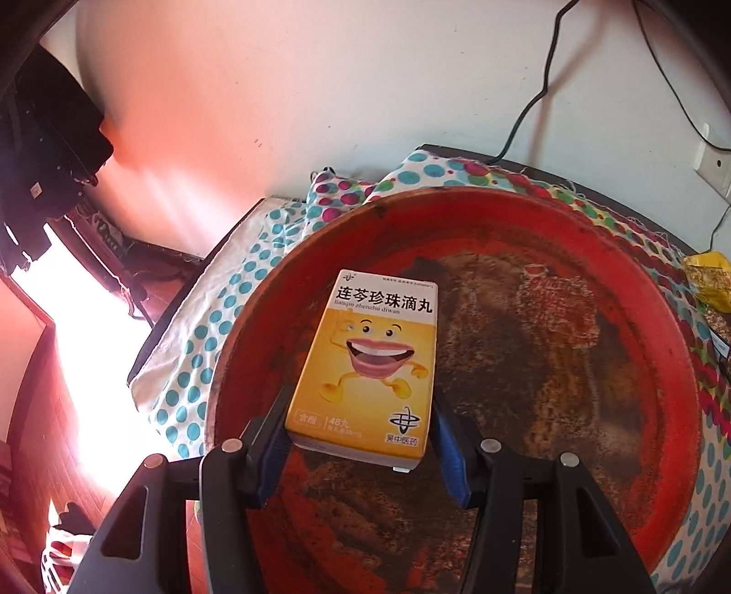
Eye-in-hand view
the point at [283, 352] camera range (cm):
17.7
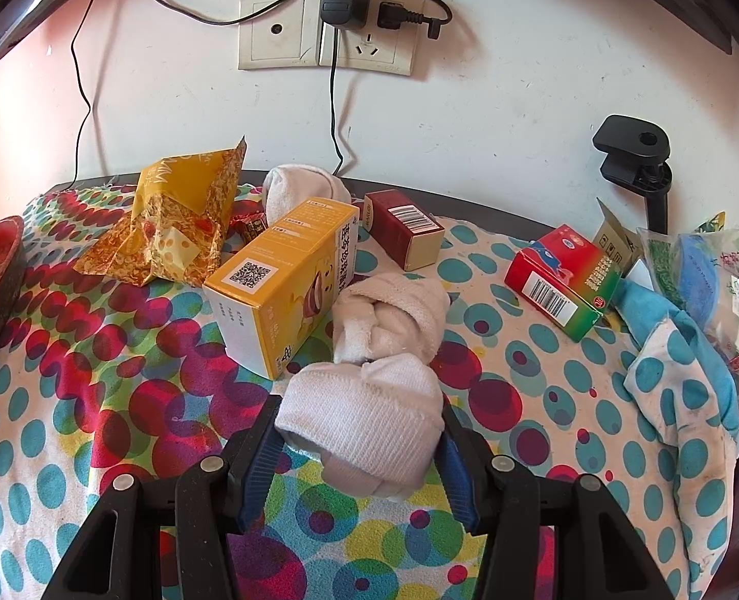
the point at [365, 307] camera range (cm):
13.8
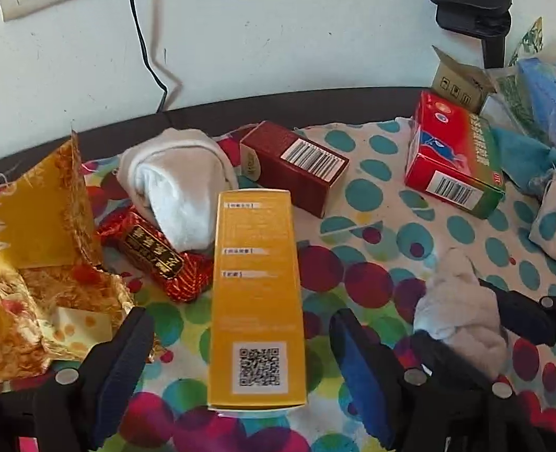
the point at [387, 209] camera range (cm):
19.8
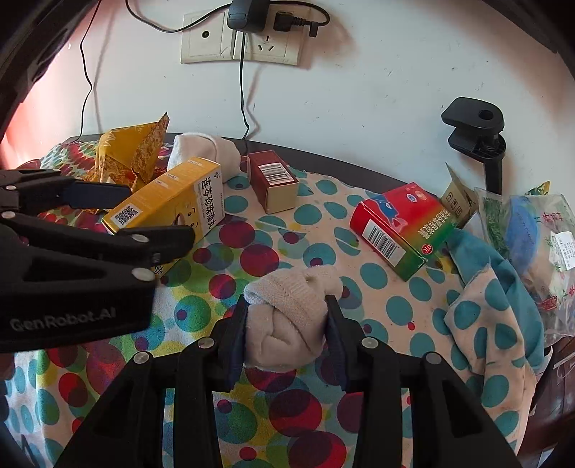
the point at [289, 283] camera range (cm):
10.9
